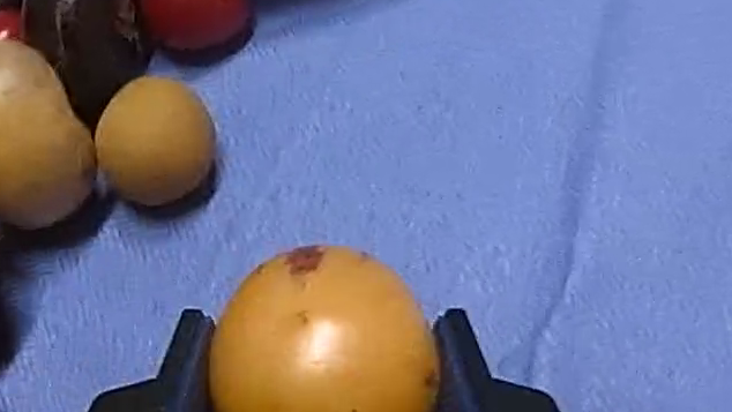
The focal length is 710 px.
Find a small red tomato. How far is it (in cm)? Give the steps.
Position in the image: (193, 2)
Opposite edges: (141, 3), (248, 3)
Size in pixels = 248 - 141 = 107 px
Real size ~ 2.8 cm
Distance = focal length * real size / size in pixels = 710 * 2.8 / 107 = 18.6 cm
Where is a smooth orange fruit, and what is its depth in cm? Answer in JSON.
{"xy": [321, 346], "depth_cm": 10.2}
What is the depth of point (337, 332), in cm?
10.3
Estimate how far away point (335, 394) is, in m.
0.100
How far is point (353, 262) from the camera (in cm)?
11.5
